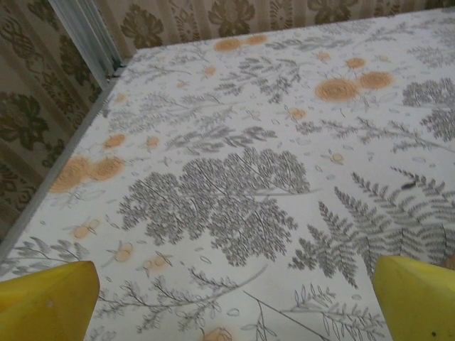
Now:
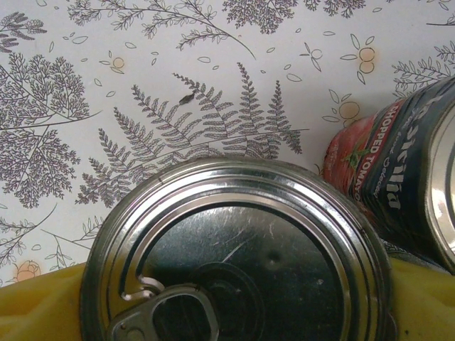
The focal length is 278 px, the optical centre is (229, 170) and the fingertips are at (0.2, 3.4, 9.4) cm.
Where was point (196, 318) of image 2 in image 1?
out of view
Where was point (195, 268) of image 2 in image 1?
out of view
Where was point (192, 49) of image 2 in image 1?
[405, 153]
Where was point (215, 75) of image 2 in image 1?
[433, 171]
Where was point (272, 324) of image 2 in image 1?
out of view
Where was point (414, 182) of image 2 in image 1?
out of view
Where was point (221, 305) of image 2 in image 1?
out of view
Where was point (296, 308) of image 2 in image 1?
out of view
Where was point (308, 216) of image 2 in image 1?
out of view
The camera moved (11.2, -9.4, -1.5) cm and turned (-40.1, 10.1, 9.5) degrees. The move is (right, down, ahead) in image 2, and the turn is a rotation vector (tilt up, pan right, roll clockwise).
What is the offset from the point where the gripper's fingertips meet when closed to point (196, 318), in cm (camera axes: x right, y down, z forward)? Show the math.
In image 1: out of view, so can't triangulate
Depth ≈ 7.3 cm
Right of the camera = (x - centre x) × depth / focal length = (196 - 229) × 7.3 / 278 = -0.9 cm
Down from the camera = (y - centre y) × depth / focal length = (318 - 170) × 7.3 / 278 = 3.9 cm
Offset = (right, down, depth) - fingertips = (-0.9, 3.9, 7.3) - (0.2, 3.4, 9.4) = (-1.1, 0.5, -2.1) cm
Between the fingers? yes
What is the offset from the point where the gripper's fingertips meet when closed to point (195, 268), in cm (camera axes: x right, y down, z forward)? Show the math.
In image 1: out of view, so can't triangulate
Depth ≈ 7.5 cm
Right of the camera = (x - centre x) × depth / focal length = (195 - 229) × 7.5 / 278 = -0.9 cm
Down from the camera = (y - centre y) × depth / focal length = (268 - 170) × 7.5 / 278 = 2.6 cm
Offset = (right, down, depth) - fingertips = (-0.9, 2.6, 7.5) - (0.2, 3.4, 9.4) = (-1.1, -0.8, -1.9) cm
Between the fingers? maybe
